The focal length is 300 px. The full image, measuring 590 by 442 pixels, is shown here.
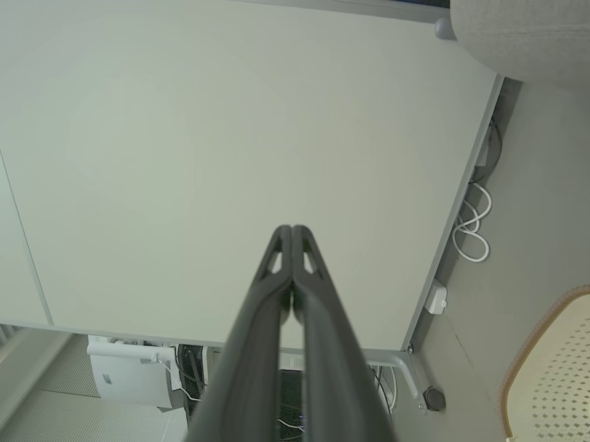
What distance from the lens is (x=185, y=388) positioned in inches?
47.30

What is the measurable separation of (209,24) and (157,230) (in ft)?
1.693

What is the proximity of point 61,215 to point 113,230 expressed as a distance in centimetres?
14.0

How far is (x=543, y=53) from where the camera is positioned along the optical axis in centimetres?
23.9

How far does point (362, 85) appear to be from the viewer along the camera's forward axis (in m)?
0.653

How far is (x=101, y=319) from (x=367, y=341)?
2.874ft

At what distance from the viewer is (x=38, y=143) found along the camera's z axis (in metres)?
0.704

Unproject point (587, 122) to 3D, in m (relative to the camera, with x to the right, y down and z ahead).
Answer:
(0.521, -0.176, 0.511)

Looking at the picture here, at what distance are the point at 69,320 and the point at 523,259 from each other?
1300mm

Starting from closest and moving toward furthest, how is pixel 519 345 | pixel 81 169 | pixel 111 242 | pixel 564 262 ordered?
pixel 564 262, pixel 519 345, pixel 81 169, pixel 111 242

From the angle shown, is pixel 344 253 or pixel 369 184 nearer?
pixel 369 184

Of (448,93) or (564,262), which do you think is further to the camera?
(448,93)

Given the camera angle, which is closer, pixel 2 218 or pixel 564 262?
pixel 564 262

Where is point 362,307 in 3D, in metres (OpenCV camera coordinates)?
(0.210, 0.273, 0.946)

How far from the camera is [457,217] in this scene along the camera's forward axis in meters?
0.875

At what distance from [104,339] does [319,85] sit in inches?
45.27

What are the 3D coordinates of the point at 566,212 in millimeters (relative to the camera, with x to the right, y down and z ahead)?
(507, -17, 546)

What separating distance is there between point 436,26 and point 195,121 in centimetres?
55.3

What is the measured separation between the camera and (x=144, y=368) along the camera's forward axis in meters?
1.132

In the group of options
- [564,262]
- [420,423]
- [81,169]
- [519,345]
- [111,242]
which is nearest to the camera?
[564,262]

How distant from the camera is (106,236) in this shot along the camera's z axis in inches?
32.35

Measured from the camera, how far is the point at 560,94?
1.866ft

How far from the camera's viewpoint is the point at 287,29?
0.604m
